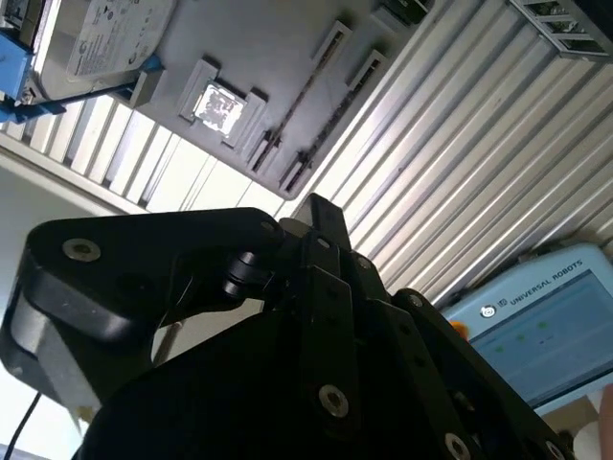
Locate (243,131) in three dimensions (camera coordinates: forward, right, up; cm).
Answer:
(33.9, -5.6, 8.7)

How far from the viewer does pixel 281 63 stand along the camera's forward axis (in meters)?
0.318

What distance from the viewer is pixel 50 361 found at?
7.2 cm

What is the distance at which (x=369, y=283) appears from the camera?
0.381ft

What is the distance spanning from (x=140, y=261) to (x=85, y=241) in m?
0.012

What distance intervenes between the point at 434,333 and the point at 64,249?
0.306 feet

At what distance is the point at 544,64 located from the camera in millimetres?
322

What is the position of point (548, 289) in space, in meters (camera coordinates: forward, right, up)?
(0.396, 0.256, -0.064)

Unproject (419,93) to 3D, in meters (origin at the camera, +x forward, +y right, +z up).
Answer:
(0.336, 0.101, 0.121)

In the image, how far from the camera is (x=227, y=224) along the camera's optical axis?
0.350 ft

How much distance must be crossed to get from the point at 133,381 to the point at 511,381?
0.526 m

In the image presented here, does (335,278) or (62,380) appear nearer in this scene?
(62,380)

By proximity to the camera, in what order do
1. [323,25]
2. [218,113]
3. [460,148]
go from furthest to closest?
[460,148] > [218,113] > [323,25]

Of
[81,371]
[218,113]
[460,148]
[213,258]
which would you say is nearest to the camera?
[81,371]

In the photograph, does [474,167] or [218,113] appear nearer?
[218,113]

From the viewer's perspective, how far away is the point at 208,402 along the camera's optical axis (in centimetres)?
6.2

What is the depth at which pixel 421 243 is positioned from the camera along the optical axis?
16.19 inches

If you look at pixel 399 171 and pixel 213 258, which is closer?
pixel 213 258

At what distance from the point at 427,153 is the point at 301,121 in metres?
0.125

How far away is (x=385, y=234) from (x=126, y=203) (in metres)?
0.274

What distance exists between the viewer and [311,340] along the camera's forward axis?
76mm

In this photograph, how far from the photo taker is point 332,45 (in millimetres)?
294

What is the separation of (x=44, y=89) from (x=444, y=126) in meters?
0.308
